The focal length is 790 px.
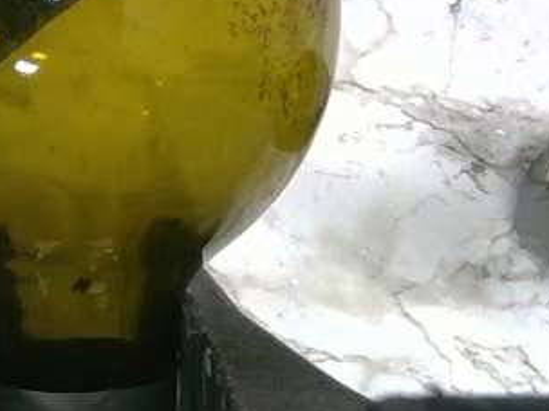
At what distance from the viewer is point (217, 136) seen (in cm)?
8.7

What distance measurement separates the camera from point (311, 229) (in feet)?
1.228

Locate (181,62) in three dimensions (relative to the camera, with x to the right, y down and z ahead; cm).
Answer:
(-1.0, -1.5, 8.1)

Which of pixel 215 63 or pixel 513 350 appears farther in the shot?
pixel 513 350

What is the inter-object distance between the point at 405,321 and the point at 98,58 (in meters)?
0.312

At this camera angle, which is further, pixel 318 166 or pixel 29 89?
pixel 318 166

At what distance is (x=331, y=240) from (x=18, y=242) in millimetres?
291

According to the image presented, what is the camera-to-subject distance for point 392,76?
366 millimetres

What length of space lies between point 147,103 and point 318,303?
0.992 ft

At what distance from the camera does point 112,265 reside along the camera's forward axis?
0.093 meters

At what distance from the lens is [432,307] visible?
1.220ft

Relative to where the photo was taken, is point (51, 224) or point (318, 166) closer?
point (51, 224)

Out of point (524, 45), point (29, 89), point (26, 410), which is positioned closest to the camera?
point (29, 89)

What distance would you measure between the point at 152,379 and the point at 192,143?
0.037m

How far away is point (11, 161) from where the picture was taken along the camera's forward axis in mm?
82

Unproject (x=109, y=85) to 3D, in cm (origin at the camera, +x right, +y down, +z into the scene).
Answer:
(-1.7, -1.2, 7.9)

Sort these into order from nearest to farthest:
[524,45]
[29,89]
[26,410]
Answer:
1. [29,89]
2. [26,410]
3. [524,45]

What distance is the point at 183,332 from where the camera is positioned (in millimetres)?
111

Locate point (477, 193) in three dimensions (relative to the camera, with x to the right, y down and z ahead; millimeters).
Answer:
(86, -6, 366)

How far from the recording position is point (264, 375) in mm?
88

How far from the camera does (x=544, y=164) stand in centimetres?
33.5

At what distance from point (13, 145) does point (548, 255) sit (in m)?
0.279
